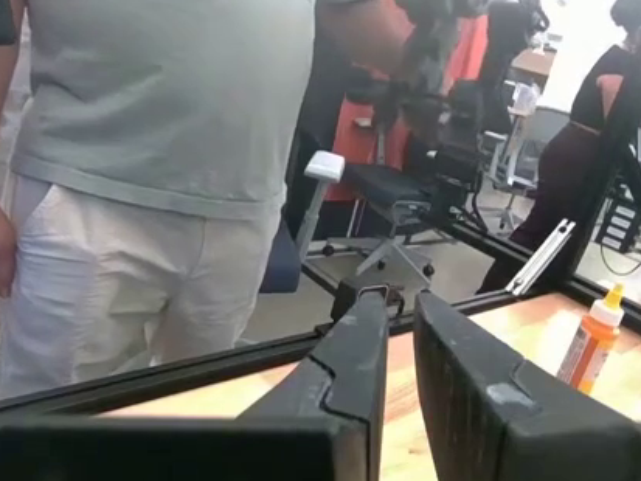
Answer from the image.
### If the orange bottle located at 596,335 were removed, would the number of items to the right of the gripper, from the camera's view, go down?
yes

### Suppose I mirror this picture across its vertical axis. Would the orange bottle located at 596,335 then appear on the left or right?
left

